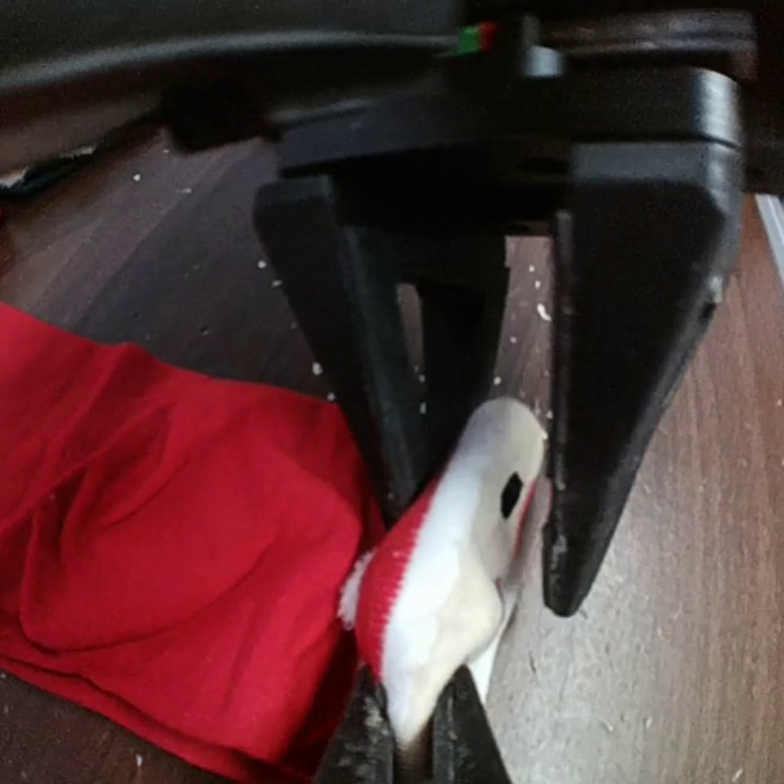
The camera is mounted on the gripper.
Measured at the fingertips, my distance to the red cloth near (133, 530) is 6.5 cm.
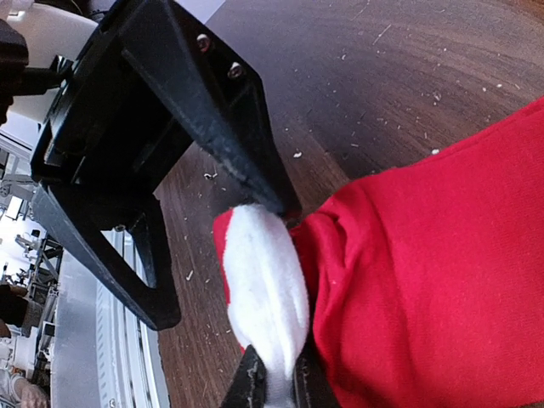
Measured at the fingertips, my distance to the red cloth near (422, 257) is 5.9 cm.
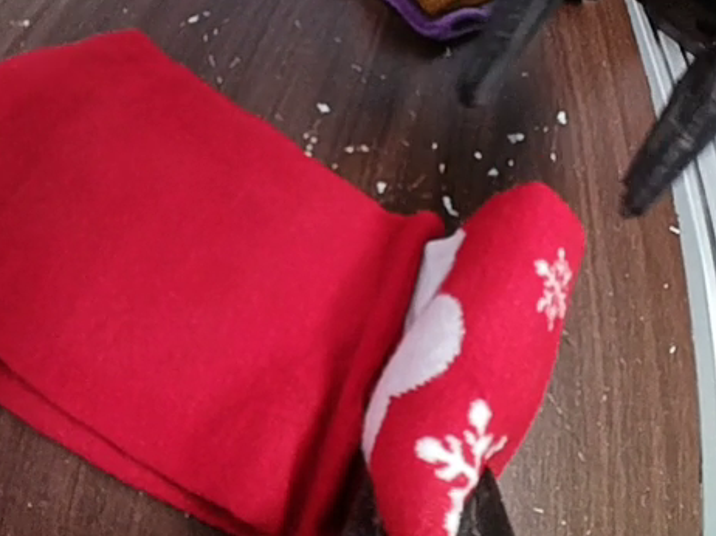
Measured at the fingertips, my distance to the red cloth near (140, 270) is 7.1 cm.
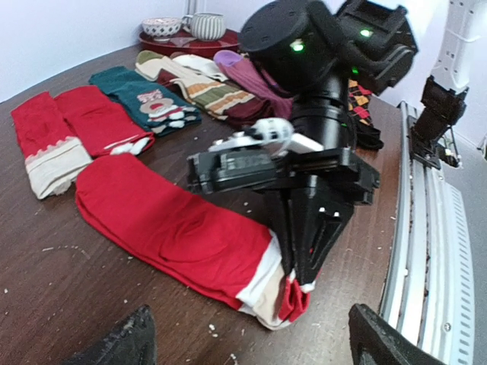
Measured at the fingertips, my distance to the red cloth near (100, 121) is 33.2 cm.
